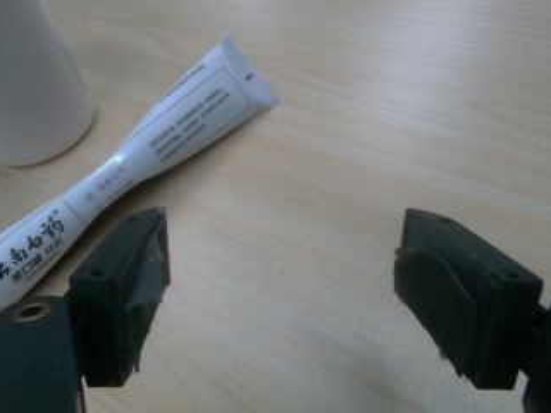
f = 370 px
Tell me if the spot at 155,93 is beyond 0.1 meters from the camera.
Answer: yes
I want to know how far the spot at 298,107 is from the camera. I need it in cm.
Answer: about 21.5 centimeters
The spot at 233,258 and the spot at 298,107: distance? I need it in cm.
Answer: about 10.2 centimeters
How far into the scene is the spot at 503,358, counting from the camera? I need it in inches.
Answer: about 2.8 inches
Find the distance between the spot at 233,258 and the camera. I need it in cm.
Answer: about 15.8 centimeters
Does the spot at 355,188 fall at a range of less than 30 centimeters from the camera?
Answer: yes
